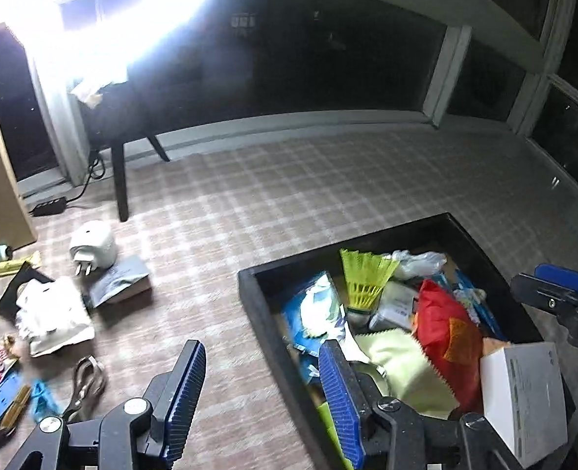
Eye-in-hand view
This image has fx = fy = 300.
Question: What distance separates pixel (108, 370) from the camera? Measure in cm.
Answer: Approximately 23.7 centimeters

Question: Estimate how far pixel (217, 13) lies from pixel (250, 369) in the physical scene. Measure in cm.
Answer: Approximately 51.9 centimeters

Question: Is pixel (217, 13) or pixel (29, 294) the nearer one?
Answer: Pixel (29, 294)

Question: From where the camera sits, does pixel (250, 369) lie nearer than pixel (102, 426)? (Y/N)
Answer: N

